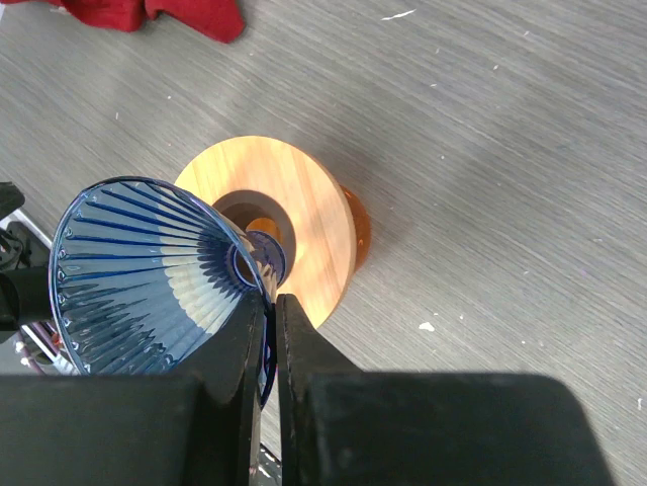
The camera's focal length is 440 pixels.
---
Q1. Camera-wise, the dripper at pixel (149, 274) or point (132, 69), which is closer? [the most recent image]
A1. the dripper at pixel (149, 274)

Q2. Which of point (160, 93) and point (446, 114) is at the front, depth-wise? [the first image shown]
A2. point (446, 114)

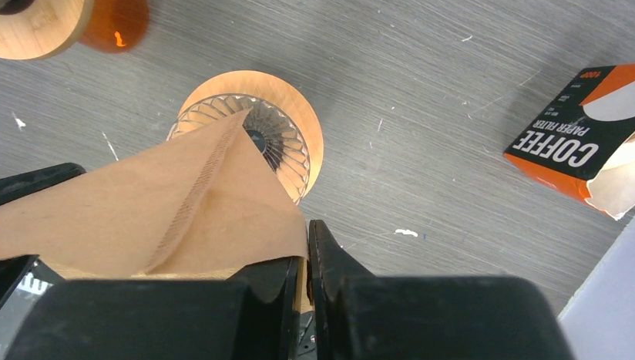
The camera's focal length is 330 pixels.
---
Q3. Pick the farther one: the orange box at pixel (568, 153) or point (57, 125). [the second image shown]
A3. point (57, 125)

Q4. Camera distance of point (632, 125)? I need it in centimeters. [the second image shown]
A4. 29.6 cm

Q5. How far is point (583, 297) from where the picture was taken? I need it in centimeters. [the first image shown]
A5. 31.9 cm

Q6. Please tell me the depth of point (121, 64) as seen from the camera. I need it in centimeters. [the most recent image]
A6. 37.6 cm

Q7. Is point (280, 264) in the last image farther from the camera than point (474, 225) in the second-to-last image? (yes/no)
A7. no

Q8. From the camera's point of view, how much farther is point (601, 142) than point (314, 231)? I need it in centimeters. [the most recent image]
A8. 19.3 cm

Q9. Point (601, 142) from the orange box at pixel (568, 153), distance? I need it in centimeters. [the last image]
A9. 2.8 cm

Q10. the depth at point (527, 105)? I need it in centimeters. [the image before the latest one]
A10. 32.0 cm

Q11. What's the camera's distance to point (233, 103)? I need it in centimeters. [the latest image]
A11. 21.1 cm

